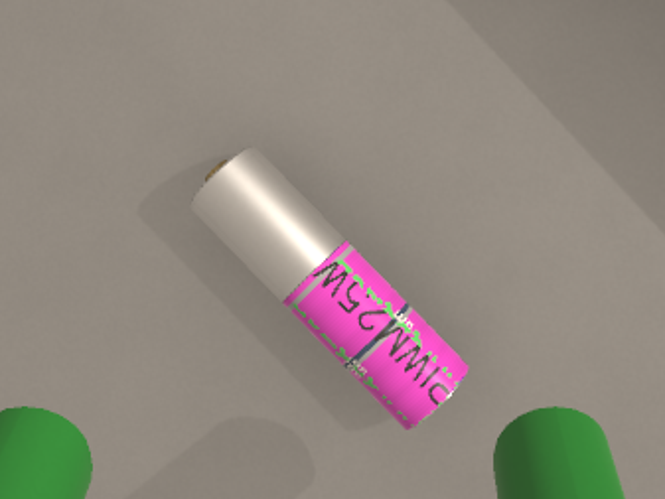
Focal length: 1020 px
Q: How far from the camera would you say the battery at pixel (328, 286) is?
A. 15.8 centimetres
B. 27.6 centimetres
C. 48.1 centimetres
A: A
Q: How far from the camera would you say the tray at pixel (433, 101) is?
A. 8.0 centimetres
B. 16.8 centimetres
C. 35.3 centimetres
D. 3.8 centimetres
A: B
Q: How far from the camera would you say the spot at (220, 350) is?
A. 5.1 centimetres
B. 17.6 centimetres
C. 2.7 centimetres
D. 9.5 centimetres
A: B
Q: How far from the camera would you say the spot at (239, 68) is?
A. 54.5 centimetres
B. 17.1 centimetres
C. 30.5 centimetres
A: B
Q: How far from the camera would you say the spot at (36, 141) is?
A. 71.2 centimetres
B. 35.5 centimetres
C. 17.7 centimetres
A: C
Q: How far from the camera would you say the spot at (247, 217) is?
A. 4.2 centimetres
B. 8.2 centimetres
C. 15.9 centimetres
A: C
